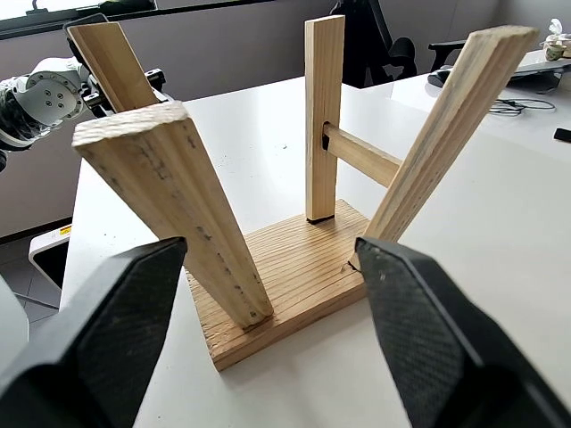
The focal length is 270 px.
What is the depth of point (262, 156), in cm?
52.6
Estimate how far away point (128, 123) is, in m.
0.100
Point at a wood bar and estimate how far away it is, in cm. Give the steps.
Pixel: (379, 165)
Opposite edges: (352, 165), (364, 141)
Apparent size = sqrt((364 - 352)^2 + (165 - 141)^2) = 27 px
Real size ≈ 2.1 cm
Distance = focal length * real size / apparent size = 270 * 2.1 / 27 = 21.0 cm
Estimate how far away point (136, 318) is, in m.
0.070
